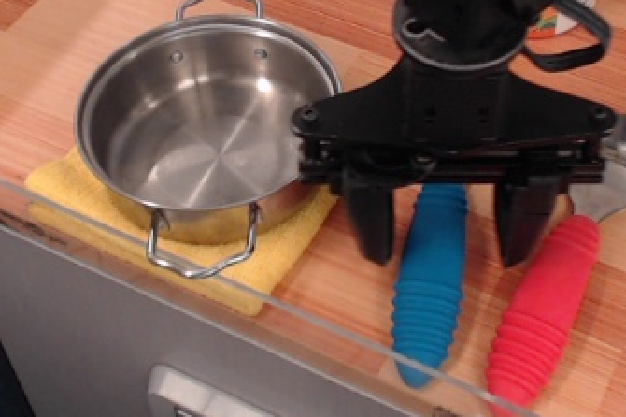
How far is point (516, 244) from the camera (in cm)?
39.1
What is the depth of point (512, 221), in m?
0.380
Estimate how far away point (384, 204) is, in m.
0.373
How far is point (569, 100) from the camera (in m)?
0.369
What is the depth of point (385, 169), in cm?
37.3
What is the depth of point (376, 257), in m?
0.397
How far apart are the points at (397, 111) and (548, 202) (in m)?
0.059
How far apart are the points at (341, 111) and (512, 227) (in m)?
0.072
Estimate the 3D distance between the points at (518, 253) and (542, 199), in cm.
3.3
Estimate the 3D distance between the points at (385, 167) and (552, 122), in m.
0.056
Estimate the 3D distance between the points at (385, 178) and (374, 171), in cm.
0.5
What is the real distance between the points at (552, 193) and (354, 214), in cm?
6.5
